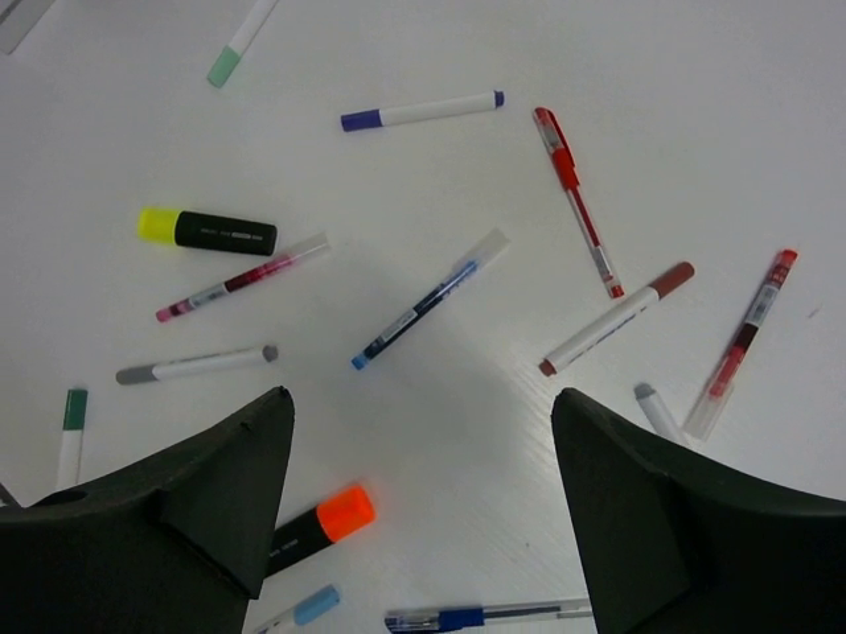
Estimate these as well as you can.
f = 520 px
| fingertip approach distance the orange-black highlighter near (319,522) | 4.6 cm |
| fingertip approach distance the red pen near (578,201) | 22.3 cm |
| fingertip approach distance the yellow highlighter near (206,231) | 22.2 cm |
| fingertip approach distance the blue pen near (430,301) | 17.0 cm |
| the red pen near (578,201) sideways distance from gripper | right 10.8 cm |
| TCP lateral offset to the yellow highlighter near (206,231) | left 16.2 cm |
| the blue pen near (430,301) lateral offset relative to the gripper | right 0.3 cm |
| the orange-black highlighter near (319,522) left-right relation to gripper | left |
